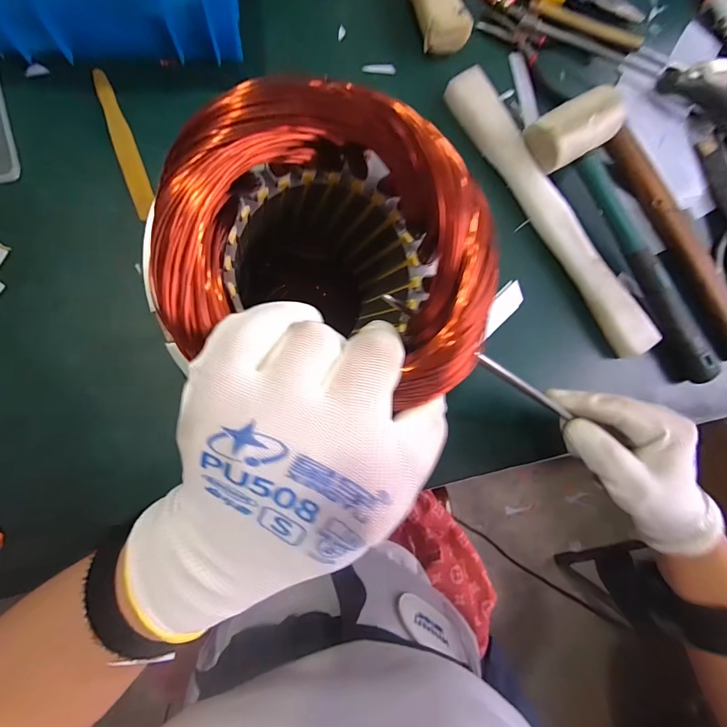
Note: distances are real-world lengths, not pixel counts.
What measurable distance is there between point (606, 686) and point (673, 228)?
1377 mm

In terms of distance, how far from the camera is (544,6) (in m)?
0.36

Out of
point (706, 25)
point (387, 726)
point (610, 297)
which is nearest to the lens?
point (387, 726)

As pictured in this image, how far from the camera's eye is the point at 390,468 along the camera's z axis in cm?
12.1

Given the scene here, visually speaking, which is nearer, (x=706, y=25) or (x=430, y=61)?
(x=430, y=61)

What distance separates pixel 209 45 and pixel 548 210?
312 mm

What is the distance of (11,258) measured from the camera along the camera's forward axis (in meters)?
0.28

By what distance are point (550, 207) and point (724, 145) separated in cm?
23.4

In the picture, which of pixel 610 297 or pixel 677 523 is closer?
pixel 677 523

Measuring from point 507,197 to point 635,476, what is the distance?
0.26 metres

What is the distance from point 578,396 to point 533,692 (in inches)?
55.20

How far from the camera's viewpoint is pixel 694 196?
371 millimetres

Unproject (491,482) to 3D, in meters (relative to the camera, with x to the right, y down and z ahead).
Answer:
(0.391, 0.367, 1.130)

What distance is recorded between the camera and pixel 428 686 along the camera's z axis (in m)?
0.22

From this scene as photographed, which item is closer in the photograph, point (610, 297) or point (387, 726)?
point (387, 726)

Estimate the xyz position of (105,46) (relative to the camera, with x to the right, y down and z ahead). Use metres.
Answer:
(-0.203, -0.250, 0.285)

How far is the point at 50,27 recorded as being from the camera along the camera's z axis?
0.869 ft

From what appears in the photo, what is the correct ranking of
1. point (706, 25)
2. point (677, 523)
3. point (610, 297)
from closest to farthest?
1. point (677, 523)
2. point (610, 297)
3. point (706, 25)

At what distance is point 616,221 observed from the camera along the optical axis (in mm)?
332

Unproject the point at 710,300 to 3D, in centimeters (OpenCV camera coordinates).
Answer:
(34.0, -6.2, 36.1)

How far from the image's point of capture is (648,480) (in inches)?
9.45

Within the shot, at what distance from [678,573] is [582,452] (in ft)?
0.41

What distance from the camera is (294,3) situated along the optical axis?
32.8 centimetres
